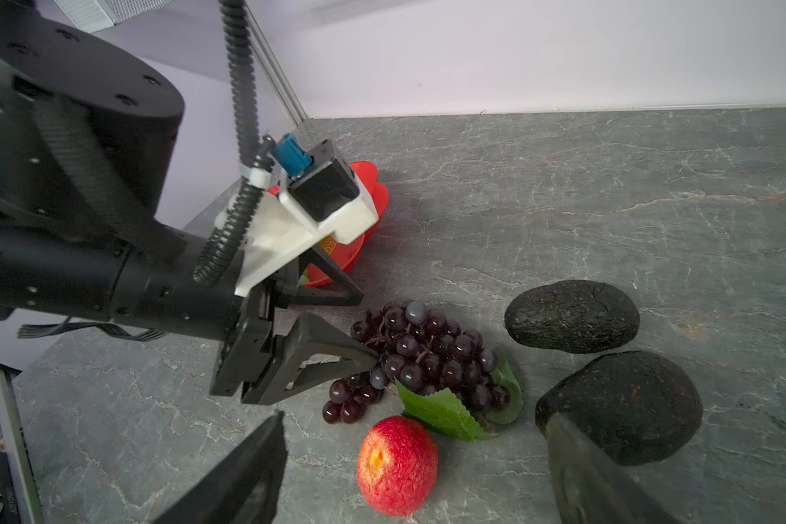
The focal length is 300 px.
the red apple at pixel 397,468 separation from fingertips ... 12.1 centimetres
